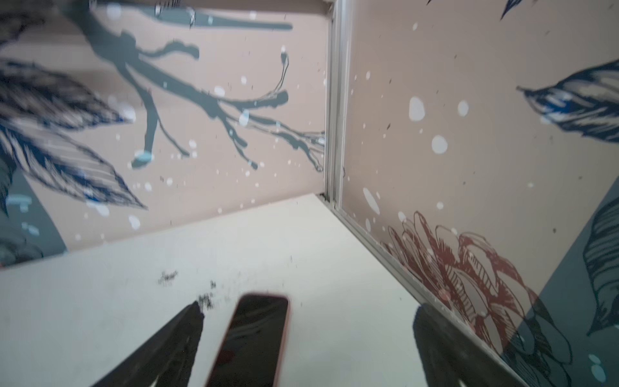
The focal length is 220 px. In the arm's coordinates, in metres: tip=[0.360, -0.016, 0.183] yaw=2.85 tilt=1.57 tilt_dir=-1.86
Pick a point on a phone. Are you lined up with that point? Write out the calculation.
Phone: pixel (248, 359)
Where the gripper would land if lowered vertically: below the picture
Offset right in the picture ≈ -0.066 m
Offset up in the picture ≈ 0.078 m
Picture right, in the arm's axes = (cos(yaw), sin(yaw)) = (cos(2.85), sin(2.85)) = (-0.958, 0.287)
Picture up, in the arm's axes = (-sin(yaw), cos(yaw)) = (-0.287, -0.958)
Move = offset right × picture right + offset up × picture up = -0.066 × (-0.958, 0.287) + 0.078 × (-0.287, -0.958) = (0.041, -0.094) m
New position = tip + move = (0.360, -0.016) + (0.041, -0.094) = (0.401, -0.110) m
Distance to move = √(0.041² + (-0.094)²) = 0.103 m
Lined up (within 0.02 m)? 0.103 ≥ 0.02, so no
